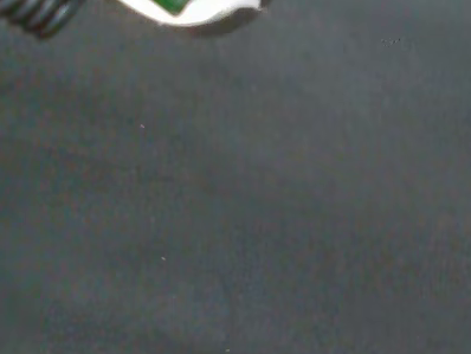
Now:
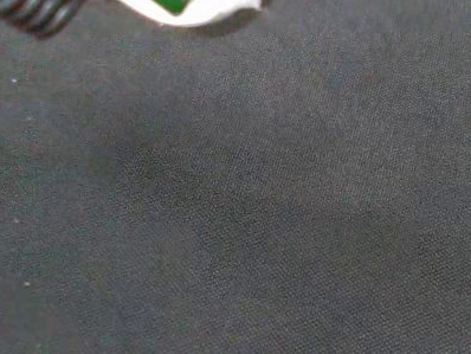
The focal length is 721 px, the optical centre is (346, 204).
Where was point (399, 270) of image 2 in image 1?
[392, 254]
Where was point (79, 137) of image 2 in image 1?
[188, 162]
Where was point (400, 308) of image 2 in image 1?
[392, 277]
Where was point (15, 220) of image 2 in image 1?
[152, 215]
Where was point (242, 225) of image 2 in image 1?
[294, 222]
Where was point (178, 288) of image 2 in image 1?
[256, 260]
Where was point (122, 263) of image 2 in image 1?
[221, 244]
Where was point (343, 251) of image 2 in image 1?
[357, 241]
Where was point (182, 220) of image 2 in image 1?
[257, 218]
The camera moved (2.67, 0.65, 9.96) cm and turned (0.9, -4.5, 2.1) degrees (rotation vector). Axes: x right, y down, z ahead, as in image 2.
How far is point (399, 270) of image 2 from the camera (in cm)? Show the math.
In image 1: (392, 254)
Lens distortion: small
With the camera's turn undone = (392, 254) rotated by (-0.9, 4.5, -2.1) degrees = (451, 263)
Parallax in x = 451 - 399 = 52 px
Pixels from centre = 451 - 346 = 105 px
Depth = (focal length * move right - pixels from centre * move ahead) / parallax = (721 * 2.67 - 105 * 9.96) / 52 = (1925.07 - 1045.8) / 52 = 879.27 / 52 = 16.9 cm
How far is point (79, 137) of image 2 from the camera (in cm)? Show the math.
In image 1: (188, 162)
Lens distortion: small
With the camera's turn undone = (188, 162) rotated by (-0.9, 4.5, -2.1) degrees = (245, 179)
Parallax in x = 245 - 79 = 166 px
Pixels from centre = 245 - 346 = -101 px
Depth = (focal length * move right - pixels from centre * move ahead) / parallax = (721 * 2.67 - (-101) * 9.96) / 166 = (1925.07 - (-1005.96)) / 166 = 2931.03 / 166 = 17.7 cm
